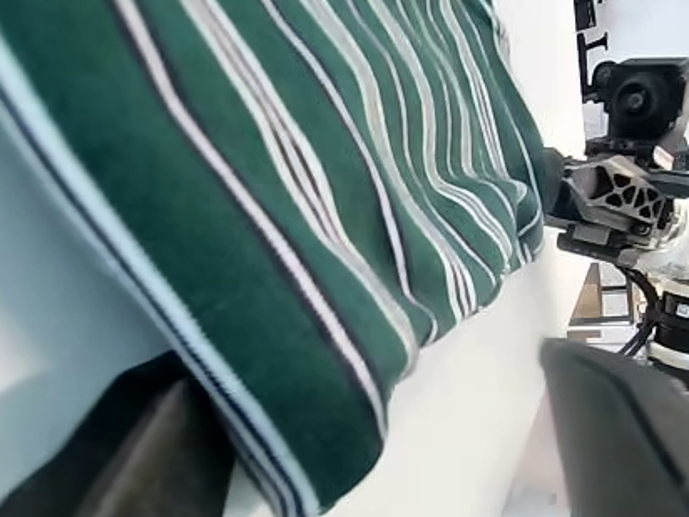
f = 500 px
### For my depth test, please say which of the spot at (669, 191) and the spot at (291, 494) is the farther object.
spot at (669, 191)

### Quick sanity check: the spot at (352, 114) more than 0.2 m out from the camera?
Nope

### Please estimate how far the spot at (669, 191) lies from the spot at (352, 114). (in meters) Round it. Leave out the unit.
0.25

